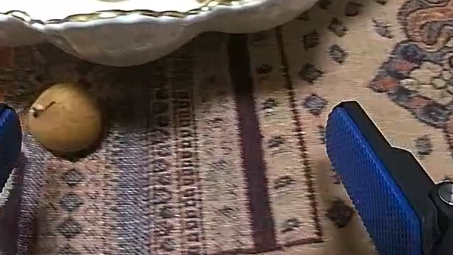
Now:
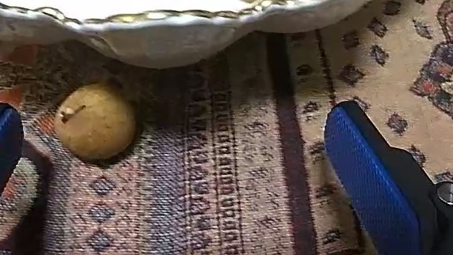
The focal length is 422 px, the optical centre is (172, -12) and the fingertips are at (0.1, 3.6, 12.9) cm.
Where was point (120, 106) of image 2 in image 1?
[86, 102]
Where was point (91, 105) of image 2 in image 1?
[60, 101]
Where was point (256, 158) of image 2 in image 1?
[216, 151]
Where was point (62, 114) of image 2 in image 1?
[33, 110]
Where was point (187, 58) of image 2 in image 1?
[143, 56]
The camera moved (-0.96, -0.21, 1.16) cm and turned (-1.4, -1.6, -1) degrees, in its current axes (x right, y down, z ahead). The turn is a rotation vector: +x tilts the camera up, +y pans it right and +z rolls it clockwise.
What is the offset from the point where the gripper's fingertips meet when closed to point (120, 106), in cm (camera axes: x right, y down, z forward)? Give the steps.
Same point in image 1: (86, 102)
Lens distortion: small
Corrected for the turn = (86, 102) rotated by (1.4, 1.6, 1) degrees = (97, 89)
Disparity in x = 97 - 120 = -23 px
Pixels from centre = 97 - 172 = -75 px
Depth = (focal length · move right - pixels from centre · move ahead) / disparity = (422 · (-0.96) - (-75) · 1.16) / (-23) = (-405.12 - (-87)) / (-23) = -318.12 / (-23) = 13.8 cm
Right of the camera ≈ -1.8 cm
Down from the camera ≈ 4.0 cm
From the fingertips = (right, down, depth) - fingertips = (-1.8, 4.0, 13.8) - (0.1, 3.6, 12.9) = (-1.9, 0.4, 0.9) cm
Would closing now pinch that exact spot? maybe
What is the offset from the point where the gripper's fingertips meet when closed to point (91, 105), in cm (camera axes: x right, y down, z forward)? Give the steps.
Same point in image 1: (60, 101)
Lens distortion: too large to triangulate
Estimated depth ≈ 12.7 cm
Right of the camera ≈ -2.5 cm
Down from the camera ≈ 3.7 cm
From the fingertips = (right, down, depth) - fingertips = (-2.5, 3.7, 12.7) - (0.1, 3.6, 12.9) = (-2.6, 0.1, -0.2) cm
Would closing now pinch that exact spot? maybe
